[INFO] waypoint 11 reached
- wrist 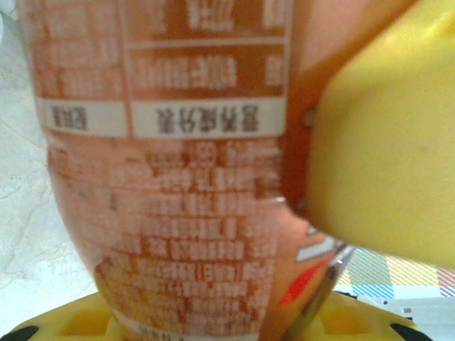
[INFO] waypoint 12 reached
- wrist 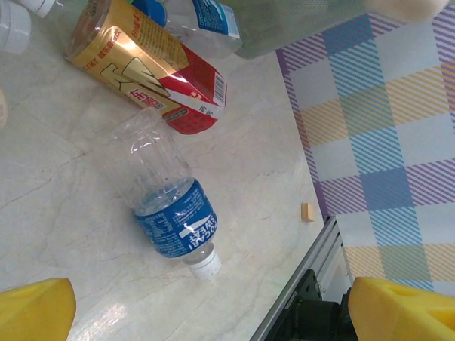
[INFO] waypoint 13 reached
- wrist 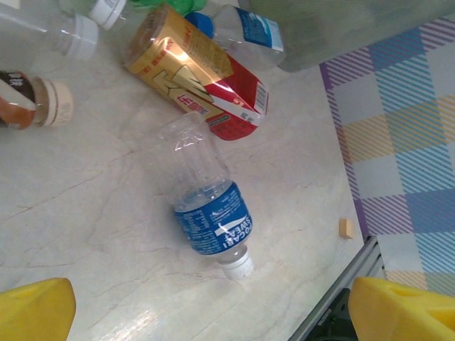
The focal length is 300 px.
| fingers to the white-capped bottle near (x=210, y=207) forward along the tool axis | 14.6 centimetres. |
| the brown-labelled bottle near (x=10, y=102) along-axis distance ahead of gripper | 10.9 centimetres. |
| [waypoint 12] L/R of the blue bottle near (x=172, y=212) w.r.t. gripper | Left. |
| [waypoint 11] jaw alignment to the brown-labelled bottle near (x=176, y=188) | Left 0.6 centimetres and up 5.0 centimetres. |
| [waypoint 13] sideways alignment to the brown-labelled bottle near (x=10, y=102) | Left 11.8 centimetres. |
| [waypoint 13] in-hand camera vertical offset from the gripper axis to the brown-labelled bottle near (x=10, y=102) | Up 3.9 centimetres. |
